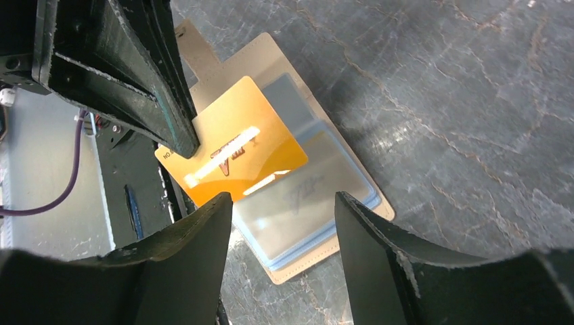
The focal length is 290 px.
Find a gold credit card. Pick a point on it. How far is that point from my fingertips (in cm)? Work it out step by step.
Where the fingertips would meet: at (283, 197), depth ~ 14.9 cm
Gold credit card: at (250, 152), depth ~ 16.0 cm
Forward = object depth - fingertip depth = 16.0 - 14.9 = 1.1 cm
Right of the fingertips ~ -1.8 cm
Down from the fingertips ~ -2.3 cm
Total distance = sqrt(forward**2 + right**2 + down**2) = sqrt(1.1**2 + (-1.8)**2 + (-2.3)**2) = 3.1 cm
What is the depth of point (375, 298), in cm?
8.3
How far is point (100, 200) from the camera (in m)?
0.398
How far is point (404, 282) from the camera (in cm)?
6.3
